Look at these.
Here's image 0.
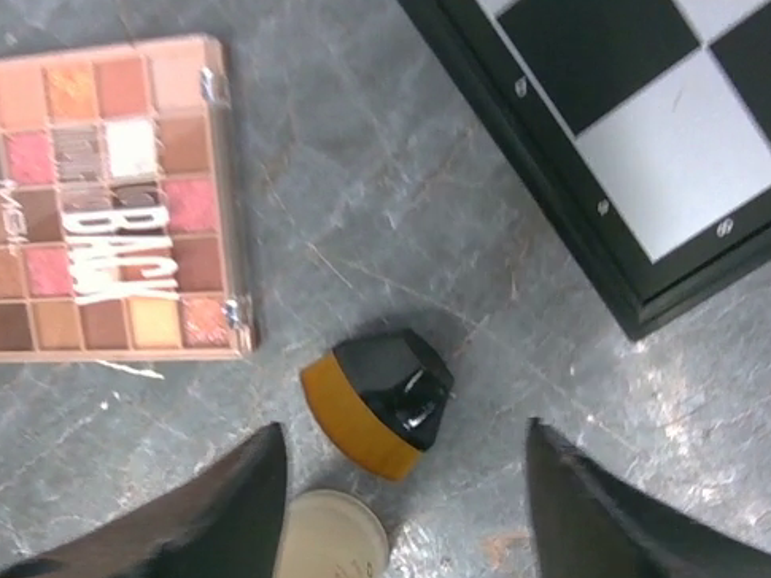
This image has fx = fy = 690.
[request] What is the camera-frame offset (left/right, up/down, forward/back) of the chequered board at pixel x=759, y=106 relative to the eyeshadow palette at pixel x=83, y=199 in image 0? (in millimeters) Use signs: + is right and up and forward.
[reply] [191, 5, -70]
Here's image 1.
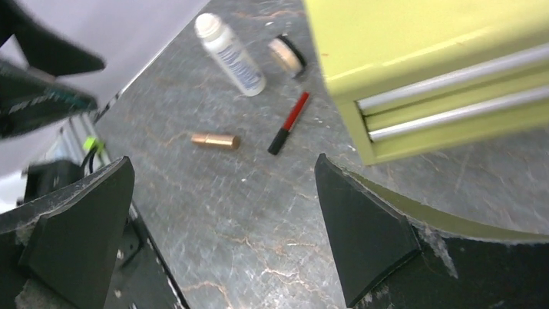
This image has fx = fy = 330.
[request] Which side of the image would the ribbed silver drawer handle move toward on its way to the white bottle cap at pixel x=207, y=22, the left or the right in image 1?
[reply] left
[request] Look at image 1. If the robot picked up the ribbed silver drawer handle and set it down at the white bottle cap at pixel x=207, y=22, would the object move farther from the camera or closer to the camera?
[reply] farther
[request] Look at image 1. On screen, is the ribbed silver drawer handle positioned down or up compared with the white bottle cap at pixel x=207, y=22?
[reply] down
